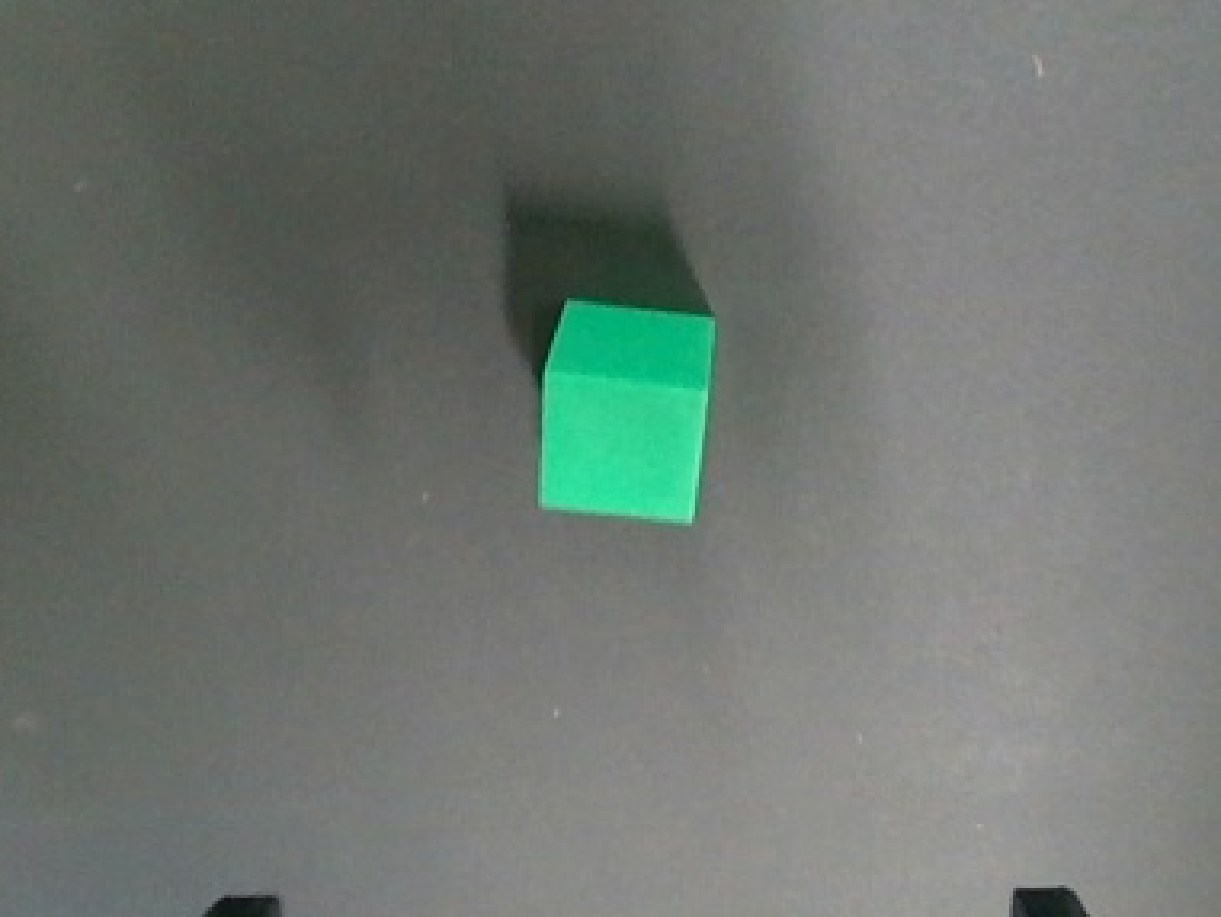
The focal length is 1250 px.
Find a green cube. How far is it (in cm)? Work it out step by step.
Location: (632, 370)
Edge pixels: (613, 513), (634, 309)
Span in the image = √((634 − 613)² + (513 − 309)²) = 205 px
Physical span ≈ 4.7 cm
Distance from the camera = focal length × physical span ÷ span in the image = 1250 × 4.7 ÷ 205 = 28.7 cm
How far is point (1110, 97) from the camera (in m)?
0.257
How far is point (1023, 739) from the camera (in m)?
0.366
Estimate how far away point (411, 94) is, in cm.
26.0
